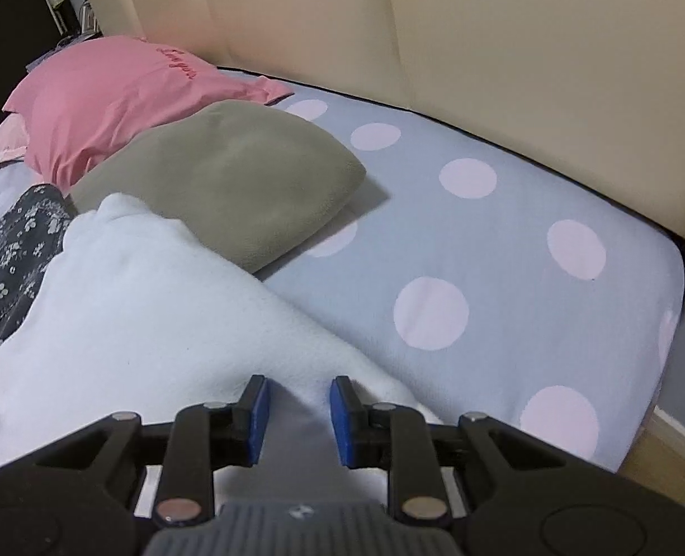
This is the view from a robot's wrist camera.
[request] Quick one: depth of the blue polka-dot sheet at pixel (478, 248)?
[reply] 0.42m.
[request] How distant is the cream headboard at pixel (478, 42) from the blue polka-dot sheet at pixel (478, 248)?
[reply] 0.26m.
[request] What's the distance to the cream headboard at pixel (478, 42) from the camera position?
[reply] 0.44m.
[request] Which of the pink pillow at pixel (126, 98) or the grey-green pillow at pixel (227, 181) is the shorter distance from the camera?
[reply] The grey-green pillow.
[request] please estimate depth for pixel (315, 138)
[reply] 0.49m.
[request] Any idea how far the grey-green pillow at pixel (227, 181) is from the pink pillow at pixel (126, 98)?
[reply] 0.39m.
